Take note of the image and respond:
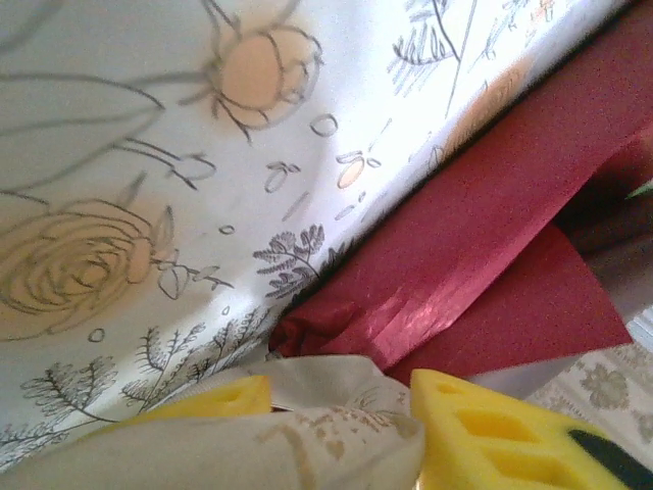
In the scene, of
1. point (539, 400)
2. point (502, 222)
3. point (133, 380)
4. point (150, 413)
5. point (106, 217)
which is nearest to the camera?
point (106, 217)

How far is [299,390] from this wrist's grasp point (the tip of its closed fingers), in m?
0.03

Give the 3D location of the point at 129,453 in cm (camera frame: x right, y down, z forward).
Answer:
(-3.1, 3.2, 6.1)

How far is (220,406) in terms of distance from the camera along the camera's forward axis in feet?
0.25

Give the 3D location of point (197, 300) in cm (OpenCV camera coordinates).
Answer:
(-3.0, 1.2, 9.0)

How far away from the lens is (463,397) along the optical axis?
7.5 centimetres

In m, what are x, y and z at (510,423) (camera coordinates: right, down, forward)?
(0.032, 0.032, 0.071)

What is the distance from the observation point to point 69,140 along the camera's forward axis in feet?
0.14

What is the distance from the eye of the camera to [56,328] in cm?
6.2

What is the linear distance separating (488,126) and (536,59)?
0.03m

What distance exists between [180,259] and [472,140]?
0.13m

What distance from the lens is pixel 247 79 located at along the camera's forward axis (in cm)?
5.4

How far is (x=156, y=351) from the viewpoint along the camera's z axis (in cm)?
9.4

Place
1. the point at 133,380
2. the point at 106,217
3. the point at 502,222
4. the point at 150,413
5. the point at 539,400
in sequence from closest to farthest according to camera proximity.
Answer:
1. the point at 106,217
2. the point at 150,413
3. the point at 133,380
4. the point at 502,222
5. the point at 539,400

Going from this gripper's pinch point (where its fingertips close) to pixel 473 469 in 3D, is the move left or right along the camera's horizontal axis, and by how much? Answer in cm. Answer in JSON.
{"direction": "right", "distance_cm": 1.8}

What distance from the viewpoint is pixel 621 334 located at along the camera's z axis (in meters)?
0.12

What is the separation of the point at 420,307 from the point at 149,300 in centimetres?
8.7

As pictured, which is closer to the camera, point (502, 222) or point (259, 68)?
point (259, 68)

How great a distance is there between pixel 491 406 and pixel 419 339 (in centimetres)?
6.5

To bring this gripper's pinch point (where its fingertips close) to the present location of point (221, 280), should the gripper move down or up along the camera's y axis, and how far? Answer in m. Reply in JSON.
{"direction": "up", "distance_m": 0.026}

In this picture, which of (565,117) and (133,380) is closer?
(133,380)

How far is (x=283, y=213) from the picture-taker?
9.0 centimetres

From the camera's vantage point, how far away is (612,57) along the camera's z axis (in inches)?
6.23

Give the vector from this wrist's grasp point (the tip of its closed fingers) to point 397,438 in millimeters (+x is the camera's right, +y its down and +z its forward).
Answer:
(10, -2, -27)

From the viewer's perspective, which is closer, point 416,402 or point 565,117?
point 416,402

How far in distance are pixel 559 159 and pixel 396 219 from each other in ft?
0.20

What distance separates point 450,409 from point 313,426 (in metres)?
0.03
